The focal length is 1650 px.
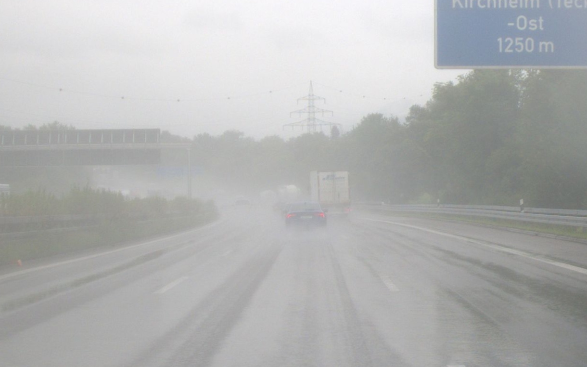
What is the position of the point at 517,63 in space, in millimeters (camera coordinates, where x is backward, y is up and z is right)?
(-49569, 3573, 6750)

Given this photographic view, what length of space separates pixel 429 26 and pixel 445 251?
677 centimetres

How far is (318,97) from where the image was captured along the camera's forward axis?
50.0 m

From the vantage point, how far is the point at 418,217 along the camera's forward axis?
164 ft

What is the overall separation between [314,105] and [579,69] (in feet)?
26.4

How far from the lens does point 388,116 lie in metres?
50.0

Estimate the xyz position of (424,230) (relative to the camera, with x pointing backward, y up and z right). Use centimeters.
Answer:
(-4987, -141, 397)

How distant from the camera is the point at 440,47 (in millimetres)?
49745

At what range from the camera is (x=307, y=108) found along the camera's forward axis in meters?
50.0

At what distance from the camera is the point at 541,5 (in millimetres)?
49521

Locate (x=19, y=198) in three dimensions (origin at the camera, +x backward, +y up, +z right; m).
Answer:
(-43.97, -0.39, -7.26)

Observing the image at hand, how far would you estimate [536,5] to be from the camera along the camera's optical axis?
4958 cm

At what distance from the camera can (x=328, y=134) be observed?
49951mm

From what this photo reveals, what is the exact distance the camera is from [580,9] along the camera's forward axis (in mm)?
49571
